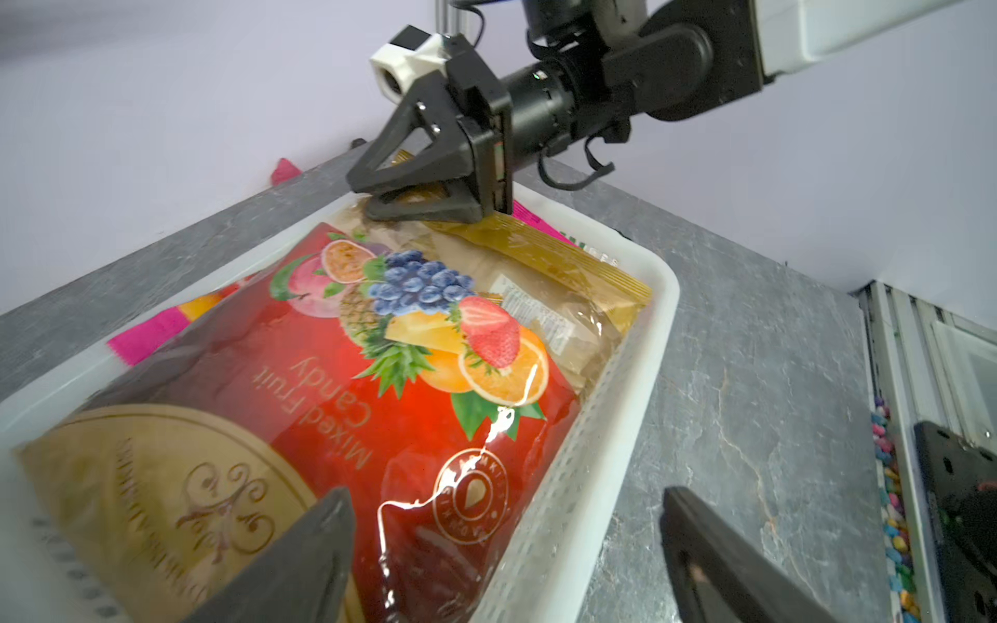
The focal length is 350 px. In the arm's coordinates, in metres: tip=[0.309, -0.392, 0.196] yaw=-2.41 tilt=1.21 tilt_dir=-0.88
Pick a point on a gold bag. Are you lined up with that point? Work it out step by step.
Gold bag: at (571, 259)
Going straight down, the gripper lands at: (486, 556)
Gap right in the picture ~ 0.053 m
Gap up in the picture ~ 0.157 m
Picture right, in the arm's axes = (cos(yaw), sin(yaw)) = (cos(-2.41), sin(-2.41)) = (-0.744, -0.668)
Picture up, in the arm's axes = (-sin(yaw), cos(yaw)) = (0.668, -0.744)
Move = gap right * picture right + gap up * picture up = 0.053 * (-0.744, -0.668) + 0.157 * (0.668, -0.744) = (0.065, -0.152) m
Goal = tip + move = (0.309, -0.392) + (0.065, -0.152) = (0.374, -0.544) m
Distance to move = sqrt(0.065**2 + (-0.152)**2) = 0.165 m
Lined up (within 0.02 m)? 0.165 >= 0.02, so no
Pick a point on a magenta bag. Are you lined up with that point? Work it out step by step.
Magenta bag: at (145, 337)
Going straight down, the gripper lands at: (486, 556)
Gap right in the picture ~ -0.188 m
Gap up in the picture ~ 0.090 m
Picture right, in the arm's axes = (cos(yaw), sin(yaw)) = (cos(-2.41), sin(-2.41)) = (-0.744, -0.668)
Picture up, in the arm's axes = (-sin(yaw), cos(yaw)) = (0.668, -0.744)
Move = gap right * picture right + gap up * picture up = -0.188 * (-0.744, -0.668) + 0.090 * (0.668, -0.744) = (0.200, 0.059) m
Goal = tip + move = (0.309, -0.392) + (0.200, 0.059) = (0.509, -0.333) m
Distance to move = sqrt(0.200**2 + 0.059**2) = 0.209 m
Lined up (within 0.02 m)? 0.209 >= 0.02, so no
